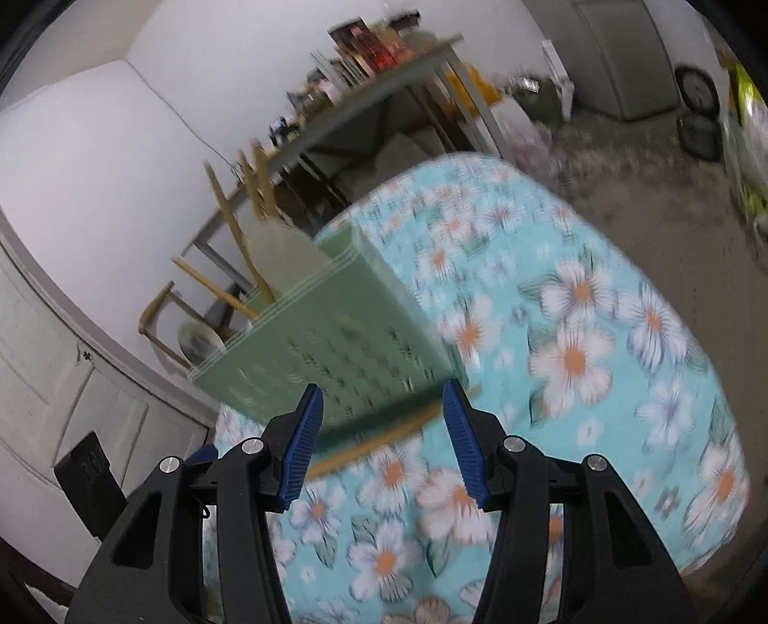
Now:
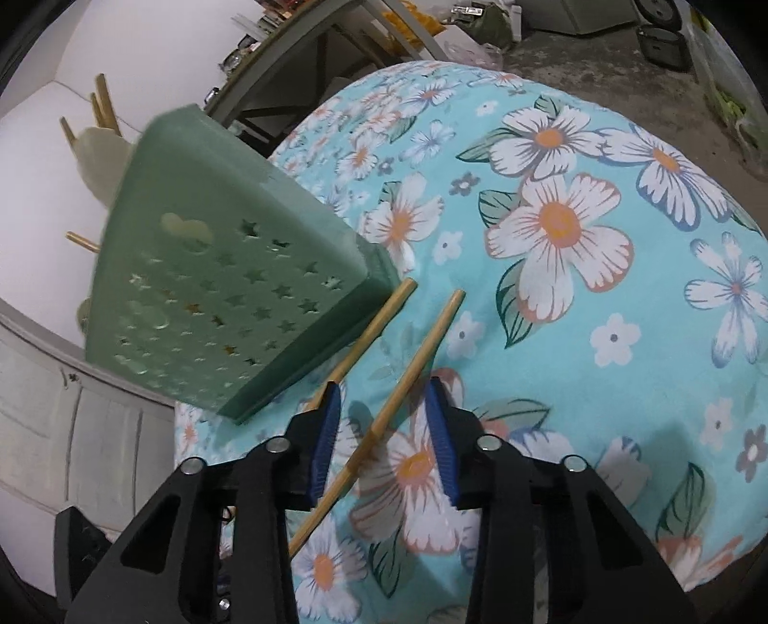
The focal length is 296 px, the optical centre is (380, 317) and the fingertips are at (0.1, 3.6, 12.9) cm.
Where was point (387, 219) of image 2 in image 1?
[461, 326]
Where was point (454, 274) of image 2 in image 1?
[505, 381]
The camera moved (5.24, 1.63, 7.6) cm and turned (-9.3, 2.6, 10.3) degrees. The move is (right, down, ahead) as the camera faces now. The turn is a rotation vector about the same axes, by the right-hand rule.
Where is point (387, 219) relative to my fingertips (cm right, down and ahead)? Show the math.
In image 1: (461, 326)
Lens distortion: small
Without the rotation = (461, 326) rotated by (9.3, -2.6, -10.3) degrees = (444, 265)
Disparity in x = 444 - 387 = 57 px
Pixels from centre = 444 - 380 = 64 px
Depth = (focal length * move right - pixels from centre * move ahead) / disparity = (296 * 5.24 - 64 * 7.6) / 57 = (1551.04 - 486.4) / 57 = 1064.64 / 57 = 18.7 cm
Right of the camera ≈ 0.5 cm
Down from the camera ≈ -6.4 cm
Offset = (right, down, depth) - fingertips = (0.5, -6.4, 18.7) - (0.1, 3.6, 12.9) = (0.4, -10.0, 5.8) cm
Between the fingers? no
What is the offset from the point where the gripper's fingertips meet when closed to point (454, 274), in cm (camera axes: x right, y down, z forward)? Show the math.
In image 1: (505, 381)
Lens distortion: too large to triangulate
Depth by eye ≈ 13.0 cm
Right of the camera = (x - centre x) * depth / focal length = (454 - 380) * 13.0 / 296 = 3.2 cm
Down from the camera = (y - centre y) * depth / focal length = (274 - 317) * 13.0 / 296 = -1.9 cm
Offset = (right, down, depth) - fingertips = (3.2, -1.9, 13.0) - (0.1, 3.6, 12.9) = (3.1, -5.5, 0.1) cm
Between the fingers? no
